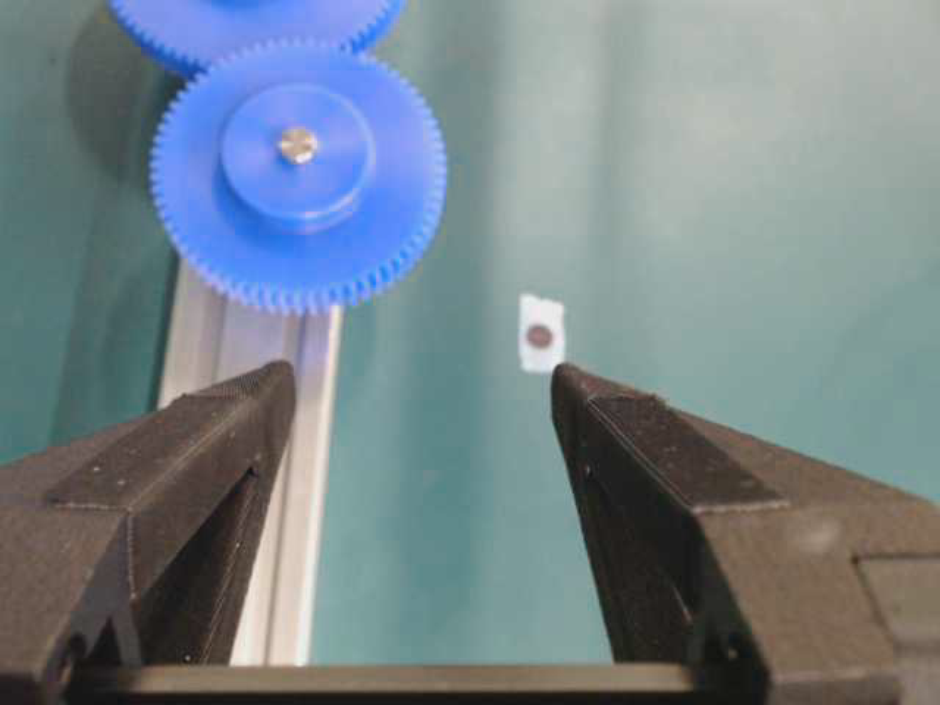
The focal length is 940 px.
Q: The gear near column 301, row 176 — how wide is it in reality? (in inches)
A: Maybe 3.9 in.
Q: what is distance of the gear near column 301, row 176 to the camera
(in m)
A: I'd say 0.307 m.
